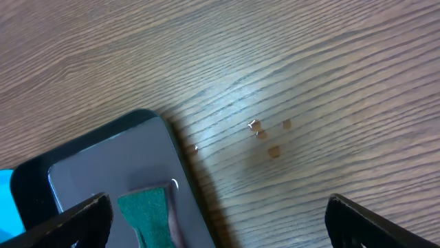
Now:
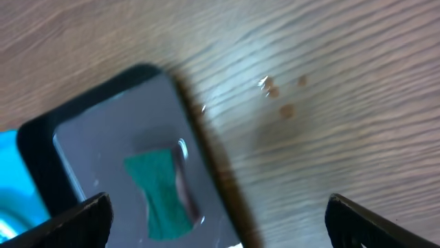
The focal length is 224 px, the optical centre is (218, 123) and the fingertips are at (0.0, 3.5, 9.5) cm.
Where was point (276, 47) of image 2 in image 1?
[263, 94]
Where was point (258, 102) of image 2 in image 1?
[247, 143]
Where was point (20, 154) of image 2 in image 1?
[12, 192]
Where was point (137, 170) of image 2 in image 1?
[130, 209]
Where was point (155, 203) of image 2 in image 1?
[148, 244]
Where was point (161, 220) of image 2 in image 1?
out of view
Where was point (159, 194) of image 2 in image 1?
[152, 235]
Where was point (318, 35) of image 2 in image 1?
[300, 84]
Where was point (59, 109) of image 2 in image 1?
[57, 147]
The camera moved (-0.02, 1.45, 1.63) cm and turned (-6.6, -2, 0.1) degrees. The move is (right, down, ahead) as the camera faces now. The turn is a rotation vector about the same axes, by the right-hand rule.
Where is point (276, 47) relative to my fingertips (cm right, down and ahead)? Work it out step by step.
In image 1: (263, 94)
Lens distortion: small
Corrected for the turn = (263, 94) rotated by (6.6, 2, -0.1) degrees = (272, 67)
Parallax in y = 67 - 47 = 20 px
Pixels from centre = 67 - 123 = -56 px
Depth = (focal length × move down - pixels from centre × move ahead) / parallax = (224 × 1.45 - (-56) × 1.63) / 20 = (324.8 - (-91.28)) / 20 = 416.08 / 20 = 20.8 cm
Right of the camera = (x - centre x) × depth / focal length = (276 - 218) × 20.8 / 224 = 5.4 cm
Down from the camera = (y - centre y) × depth / focal length = (47 - 123) × 20.8 / 224 = -7.1 cm
From the fingertips = (right, down, depth) - fingertips = (5.4, -7.1, 20.8) - (0.0, 3.5, 9.5) = (5.4, -10.6, 11.3) cm
Is that point where the fingertips would close? no
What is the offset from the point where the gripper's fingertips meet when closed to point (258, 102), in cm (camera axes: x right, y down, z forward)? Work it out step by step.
In image 1: (247, 143)
Lens distortion: small
Corrected for the turn = (247, 143) rotated by (6.6, 2, -0.1) degrees = (255, 117)
Parallax in y = 117 - 102 = 15 px
Pixels from centre = 117 - 123 = -6 px
Depth = (focal length × move down - pixels from centre × move ahead) / parallax = (224 × 1.45 - (-6) × 1.63) / 15 = (324.8 - (-9.78)) / 15 = 334.58 / 15 = 22.3 cm
Right of the camera = (x - centre x) × depth / focal length = (258 - 218) × 22.3 / 224 = 4.0 cm
Down from the camera = (y - centre y) × depth / focal length = (102 - 123) × 22.3 / 224 = -2.1 cm
From the fingertips = (right, down, depth) - fingertips = (4.0, -2.1, 22.3) - (0.0, 3.5, 9.5) = (4.0, -5.6, 12.8) cm
Is that point where the fingertips would close? no
